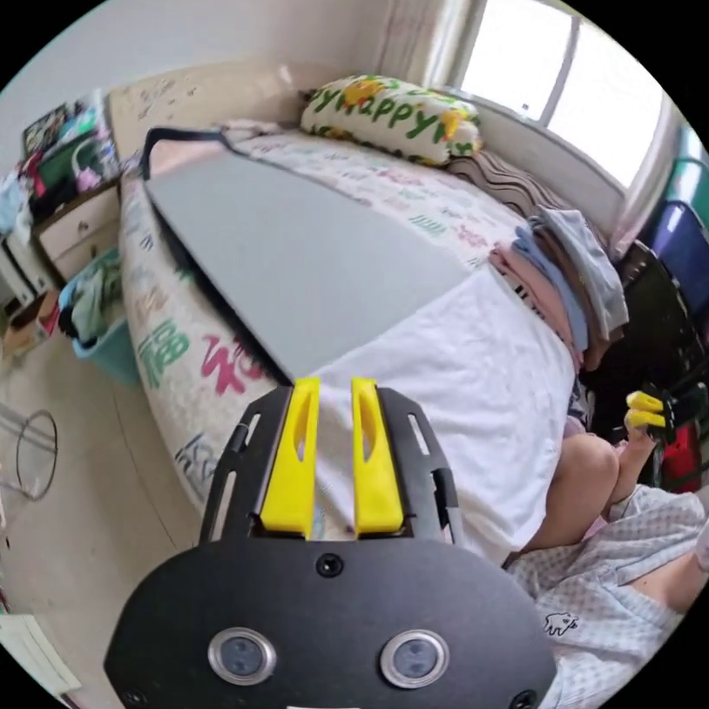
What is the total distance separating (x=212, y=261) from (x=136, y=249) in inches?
13.16

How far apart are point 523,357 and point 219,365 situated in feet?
1.818

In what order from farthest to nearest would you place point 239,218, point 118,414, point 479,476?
1. point 118,414
2. point 239,218
3. point 479,476

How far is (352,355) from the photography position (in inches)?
13.56

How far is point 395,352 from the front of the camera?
1.187 feet

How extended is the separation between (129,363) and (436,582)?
1.067 metres

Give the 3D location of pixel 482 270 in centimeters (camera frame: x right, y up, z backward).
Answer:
(33.0, 21.9, -56.9)

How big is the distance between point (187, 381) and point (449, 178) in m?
1.649

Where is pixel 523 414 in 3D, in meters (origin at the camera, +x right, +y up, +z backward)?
(0.293, -0.096, -0.357)

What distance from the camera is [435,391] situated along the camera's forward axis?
1.153 ft

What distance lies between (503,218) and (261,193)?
3.495 ft

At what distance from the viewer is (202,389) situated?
0.306 m

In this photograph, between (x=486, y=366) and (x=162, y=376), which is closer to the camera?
(x=162, y=376)

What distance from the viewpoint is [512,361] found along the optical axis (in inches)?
16.46

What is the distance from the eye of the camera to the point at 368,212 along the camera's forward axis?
0.644 m

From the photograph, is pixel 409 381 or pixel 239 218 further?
pixel 239 218

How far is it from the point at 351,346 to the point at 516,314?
415 millimetres

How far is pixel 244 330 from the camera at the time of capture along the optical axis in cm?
36.0

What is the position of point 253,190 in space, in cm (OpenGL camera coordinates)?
(-31.8, 54.4, -65.7)

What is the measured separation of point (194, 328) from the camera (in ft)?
1.179

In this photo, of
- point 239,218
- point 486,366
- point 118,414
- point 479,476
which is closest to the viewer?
point 479,476

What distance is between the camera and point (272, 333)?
36.0 cm

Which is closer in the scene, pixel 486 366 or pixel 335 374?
pixel 335 374
